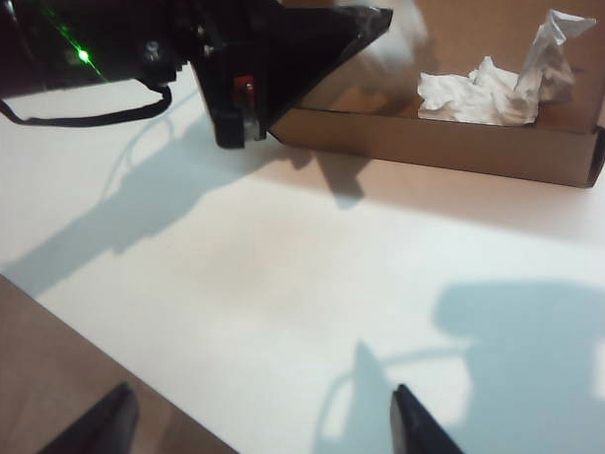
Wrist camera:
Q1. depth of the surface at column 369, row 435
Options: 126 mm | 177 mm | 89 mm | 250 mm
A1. 250 mm

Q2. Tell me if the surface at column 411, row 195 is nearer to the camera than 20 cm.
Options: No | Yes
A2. No

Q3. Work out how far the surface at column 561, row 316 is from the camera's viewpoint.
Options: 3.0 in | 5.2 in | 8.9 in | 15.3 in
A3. 8.9 in

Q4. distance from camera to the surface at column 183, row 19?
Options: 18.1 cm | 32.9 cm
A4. 18.1 cm

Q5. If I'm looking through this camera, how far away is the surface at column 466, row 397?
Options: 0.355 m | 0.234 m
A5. 0.234 m

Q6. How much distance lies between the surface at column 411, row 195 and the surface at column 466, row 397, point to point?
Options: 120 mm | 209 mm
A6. 120 mm

